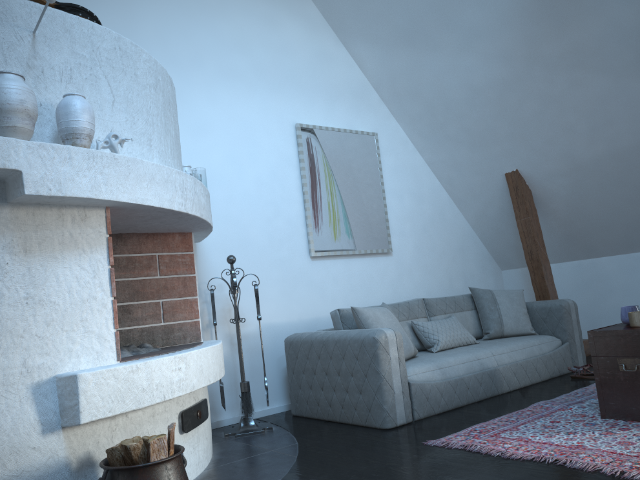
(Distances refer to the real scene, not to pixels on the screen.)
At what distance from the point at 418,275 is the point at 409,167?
3.66ft

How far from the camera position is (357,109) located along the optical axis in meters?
5.58

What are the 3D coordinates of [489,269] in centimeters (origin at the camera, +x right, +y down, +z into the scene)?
(191, 33, 643)

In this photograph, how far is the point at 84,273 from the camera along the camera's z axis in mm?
2526

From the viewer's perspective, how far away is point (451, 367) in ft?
13.1

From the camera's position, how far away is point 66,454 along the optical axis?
2.32 metres

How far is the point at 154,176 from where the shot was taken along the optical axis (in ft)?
9.17

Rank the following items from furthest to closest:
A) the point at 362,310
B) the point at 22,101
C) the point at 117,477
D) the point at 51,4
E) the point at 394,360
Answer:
the point at 362,310 > the point at 394,360 > the point at 51,4 > the point at 22,101 > the point at 117,477

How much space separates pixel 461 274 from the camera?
20.1 feet

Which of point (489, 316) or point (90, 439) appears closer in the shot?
point (90, 439)

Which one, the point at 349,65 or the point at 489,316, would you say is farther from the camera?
the point at 349,65

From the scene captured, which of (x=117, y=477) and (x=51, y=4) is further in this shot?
(x=51, y=4)

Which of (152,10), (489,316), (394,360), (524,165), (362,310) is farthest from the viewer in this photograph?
(524,165)

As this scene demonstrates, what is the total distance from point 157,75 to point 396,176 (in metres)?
3.04

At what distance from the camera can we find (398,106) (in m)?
5.75

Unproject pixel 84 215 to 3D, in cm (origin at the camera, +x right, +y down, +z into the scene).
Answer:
(-105, -11, 256)

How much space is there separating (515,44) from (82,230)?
3702 millimetres

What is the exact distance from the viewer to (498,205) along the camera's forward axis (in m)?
5.91

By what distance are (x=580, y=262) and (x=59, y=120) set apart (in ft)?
16.7

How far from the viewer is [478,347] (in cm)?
441

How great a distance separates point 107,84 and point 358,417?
247 centimetres

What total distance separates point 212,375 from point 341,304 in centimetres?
214

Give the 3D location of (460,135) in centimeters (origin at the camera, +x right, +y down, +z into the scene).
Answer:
(136, -101, 557)
